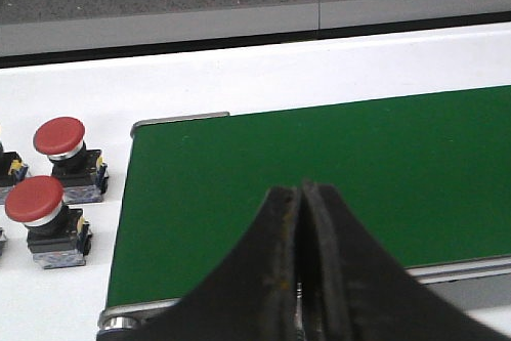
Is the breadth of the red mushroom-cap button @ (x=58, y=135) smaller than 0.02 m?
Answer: no
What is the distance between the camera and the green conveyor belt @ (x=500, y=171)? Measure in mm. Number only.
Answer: 359
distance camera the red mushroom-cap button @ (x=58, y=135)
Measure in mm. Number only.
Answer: 393
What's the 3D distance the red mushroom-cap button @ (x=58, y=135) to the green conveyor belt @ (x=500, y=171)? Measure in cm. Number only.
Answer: 33.2
